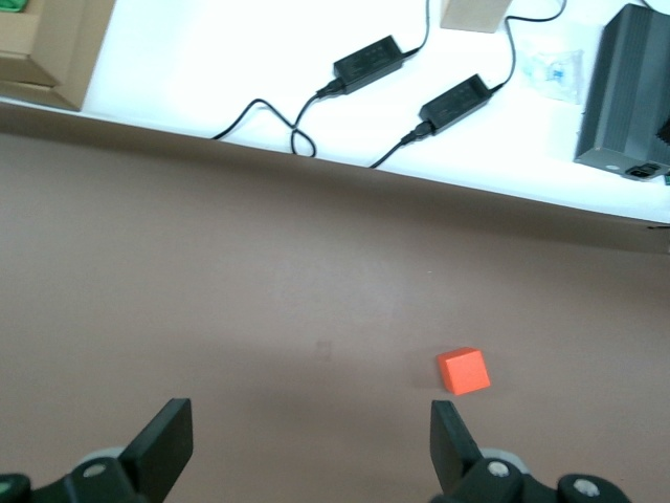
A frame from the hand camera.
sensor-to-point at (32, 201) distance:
614 millimeters
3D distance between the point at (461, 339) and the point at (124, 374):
492 millimeters
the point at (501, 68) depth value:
657 millimeters
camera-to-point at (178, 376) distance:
583 millimeters
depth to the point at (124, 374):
583 millimeters
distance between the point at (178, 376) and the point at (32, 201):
350 millimeters
